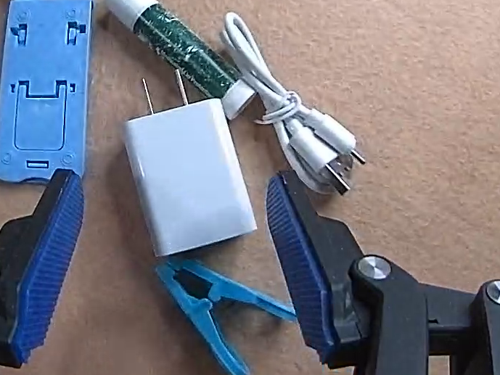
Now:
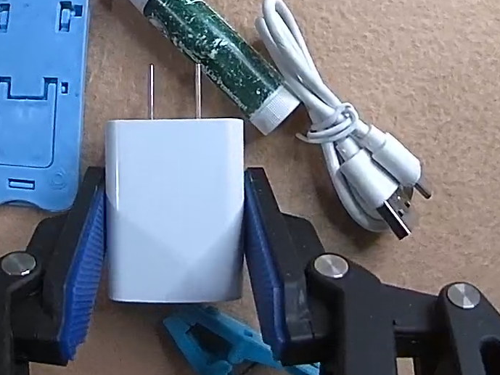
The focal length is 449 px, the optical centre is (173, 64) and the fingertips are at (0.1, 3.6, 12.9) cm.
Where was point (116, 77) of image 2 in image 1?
[113, 81]
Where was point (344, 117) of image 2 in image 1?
[289, 102]
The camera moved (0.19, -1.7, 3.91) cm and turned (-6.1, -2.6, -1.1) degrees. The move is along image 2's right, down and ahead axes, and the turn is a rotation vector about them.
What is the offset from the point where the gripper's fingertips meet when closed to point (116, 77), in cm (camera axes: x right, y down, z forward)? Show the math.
Same point in image 1: (113, 81)
Lens distortion: small
With the camera's turn undone = (113, 81) rotated by (6.1, 2.6, 1.1) degrees = (134, 32)
Disparity in y = 32 - 77 = -45 px
Pixels from centre = 32 - 64 = -32 px
Depth = (focal length * move down - pixels from centre * move ahead) / disparity = (449 * (-1.7) - (-32) * 3.91) / (-45) = (-763.3 - (-125.12)) / (-45) = -638.18 / (-45) = 14.2 cm
Right of the camera = (x - centre x) * depth / focal length = (116 - 173) * 14.2 / 449 = -1.8 cm
Down from the camera = (y - centre y) * depth / focal length = (77 - 64) * 14.2 / 449 = 0.4 cm
Offset = (right, down, depth) - fingertips = (-1.8, 0.4, 14.2) - (0.1, 3.6, 12.9) = (-1.9, -3.2, 1.3) cm
Is that point where the fingertips would close? no
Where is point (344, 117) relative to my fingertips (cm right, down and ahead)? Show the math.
Same point in image 1: (289, 102)
Lens distortion: significant, but it mostly cancels in the depth
With the camera's turn undone = (289, 102) rotated by (6.1, 2.6, 1.1) degrees = (310, 57)
Disparity in y = 57 - 117 = -60 px
Pixels from centre = 57 - 64 = -7 px
Depth = (focal length * move down - pixels from centre * move ahead) / disparity = (449 * (-1.7) - (-7) * 3.91) / (-60) = (-763.3 - (-27.37)) / (-60) = -735.93 / (-60) = 12.3 cm
Right of the camera ≈ 5.0 cm
Down from the camera ≈ 1.5 cm
Offset = (right, down, depth) - fingertips = (5.0, 1.5, 12.3) - (0.1, 3.6, 12.9) = (4.9, -2.1, -0.6) cm
Is that point where the fingertips would close? no
